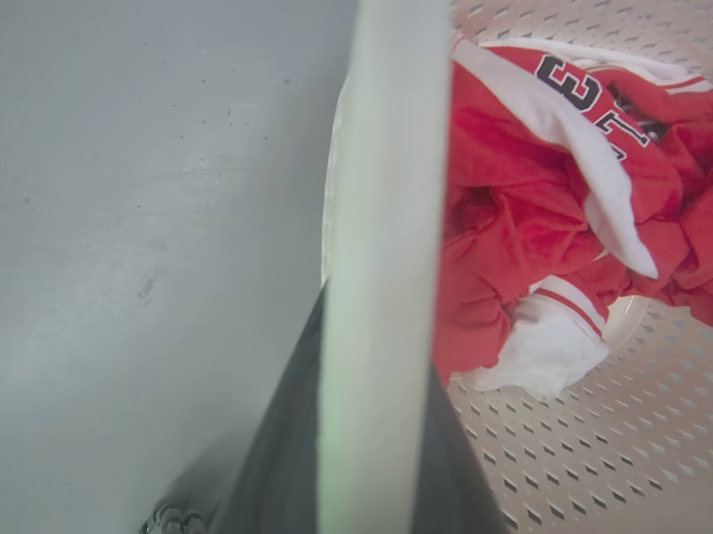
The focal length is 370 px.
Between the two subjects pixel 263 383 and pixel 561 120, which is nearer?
pixel 561 120

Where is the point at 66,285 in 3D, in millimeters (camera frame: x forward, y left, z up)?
(180, 142, -9)

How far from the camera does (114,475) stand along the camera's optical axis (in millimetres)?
212

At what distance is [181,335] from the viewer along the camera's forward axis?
198 mm

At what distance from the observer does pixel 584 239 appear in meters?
0.170

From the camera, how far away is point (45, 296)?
18.0cm

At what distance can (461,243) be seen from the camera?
0.530ft

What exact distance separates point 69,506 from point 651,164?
0.363 m

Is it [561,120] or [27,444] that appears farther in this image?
[27,444]

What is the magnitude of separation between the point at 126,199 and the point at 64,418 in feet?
0.409

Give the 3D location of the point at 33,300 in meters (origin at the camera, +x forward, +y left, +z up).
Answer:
(0.180, 0.160, -0.017)

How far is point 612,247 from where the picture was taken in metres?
0.162

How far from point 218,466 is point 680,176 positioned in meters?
0.303

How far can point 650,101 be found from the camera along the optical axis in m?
0.176

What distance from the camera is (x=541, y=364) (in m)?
0.198

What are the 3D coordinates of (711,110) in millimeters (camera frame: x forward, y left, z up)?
(175, -189, 84)

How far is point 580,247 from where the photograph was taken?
171 mm

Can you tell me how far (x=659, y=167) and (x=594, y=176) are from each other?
4.7cm

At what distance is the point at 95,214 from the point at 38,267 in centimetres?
3.9

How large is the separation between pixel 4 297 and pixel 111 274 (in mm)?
57
